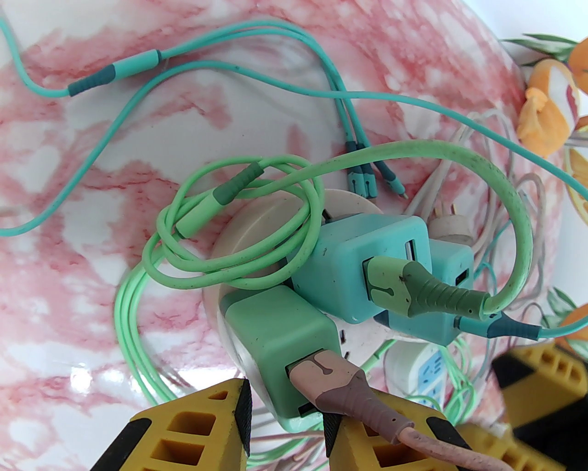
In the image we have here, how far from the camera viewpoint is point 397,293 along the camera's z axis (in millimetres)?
74

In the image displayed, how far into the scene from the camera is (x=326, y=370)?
2.88 inches

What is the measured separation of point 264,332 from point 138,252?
0.245ft

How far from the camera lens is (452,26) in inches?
7.94

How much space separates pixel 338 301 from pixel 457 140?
0.668 feet

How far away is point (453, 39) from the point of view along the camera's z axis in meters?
0.20

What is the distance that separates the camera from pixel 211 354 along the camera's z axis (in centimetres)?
14.9

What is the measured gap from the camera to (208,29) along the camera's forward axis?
11.9 cm

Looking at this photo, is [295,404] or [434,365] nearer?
[295,404]

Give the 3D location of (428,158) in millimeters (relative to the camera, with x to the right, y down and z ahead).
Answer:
(103, -56, 201)

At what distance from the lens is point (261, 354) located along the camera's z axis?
7.8 centimetres

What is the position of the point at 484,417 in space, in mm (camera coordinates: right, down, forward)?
(411, 372, 443)

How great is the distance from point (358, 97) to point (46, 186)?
169 mm

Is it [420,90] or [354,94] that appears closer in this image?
[354,94]

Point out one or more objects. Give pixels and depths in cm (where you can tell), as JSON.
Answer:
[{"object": "pink cable", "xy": [336, 371]}, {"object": "socket", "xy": [257, 221], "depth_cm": 11.6}, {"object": "green plug", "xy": [281, 340], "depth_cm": 8.0}, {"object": "light green cable", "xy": [442, 150]}, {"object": "teal plug", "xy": [363, 271], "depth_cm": 8.6}]

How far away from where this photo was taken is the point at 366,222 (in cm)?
9.7

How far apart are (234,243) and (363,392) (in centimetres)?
7.6

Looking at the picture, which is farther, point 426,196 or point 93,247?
point 426,196
